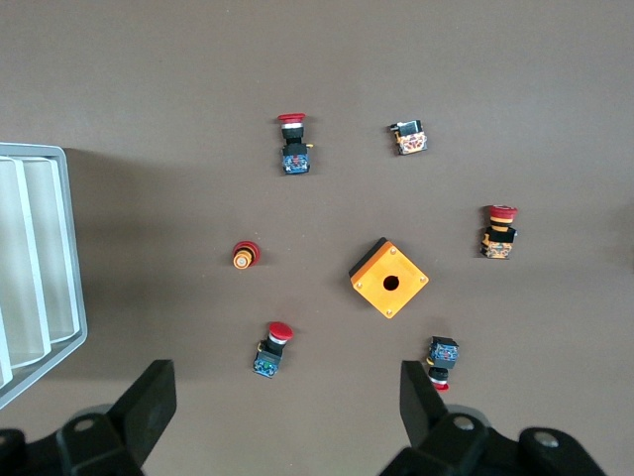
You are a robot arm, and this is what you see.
Less than 70 cm between the lens and the cube at column 388, row 279? -> Yes.
How far is point column 127, row 121 from where the picture was taken? Give it in centimetres. Round it. Number only. -> 52
Find the distance between point column 54, row 270 and the camera. Give it in centimetres. Round it. Number only. -> 52
How far into the scene is point column 604, row 151, counting from the camera? Give it in centimetres. Round it. Number only. -> 55
What distance is point column 539, row 322 from the camera at? Give it in centimetres. Round it. Number only. -> 61
How far away does point column 538, row 216 sit from the point where this was shot? Give it in centimetres. Round it. Number only. -> 57
